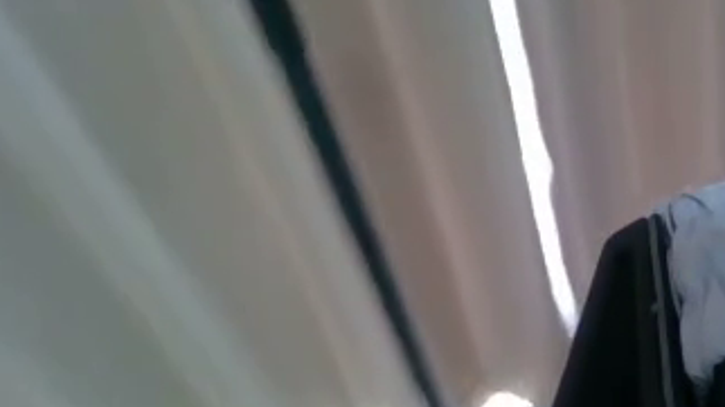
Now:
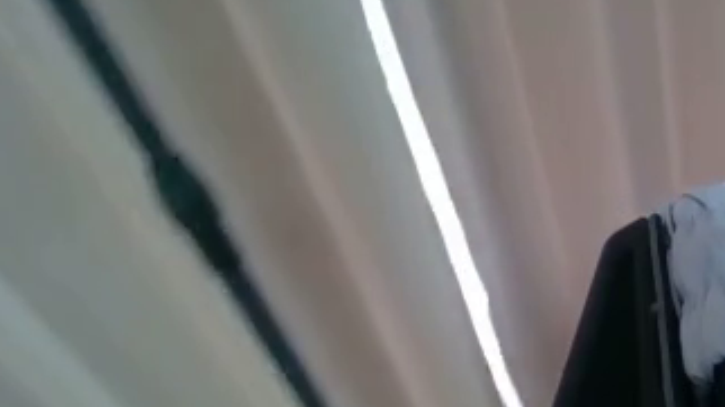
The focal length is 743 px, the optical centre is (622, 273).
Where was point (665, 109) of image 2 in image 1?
out of view
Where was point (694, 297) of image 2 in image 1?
on the gripper
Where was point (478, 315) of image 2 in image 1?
[544, 194]
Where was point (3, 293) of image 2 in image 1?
[60, 94]
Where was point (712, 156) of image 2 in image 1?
out of view
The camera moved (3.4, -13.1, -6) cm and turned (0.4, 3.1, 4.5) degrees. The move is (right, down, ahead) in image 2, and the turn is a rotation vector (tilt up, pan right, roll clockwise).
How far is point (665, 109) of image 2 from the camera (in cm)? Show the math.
Match in image 1: out of view, so can't triangulate
Depth ≈ 85.0 cm
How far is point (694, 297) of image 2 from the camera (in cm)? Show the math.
Match in image 1: it moves with the camera, so can't triangulate
Depth ≈ 9.7 cm
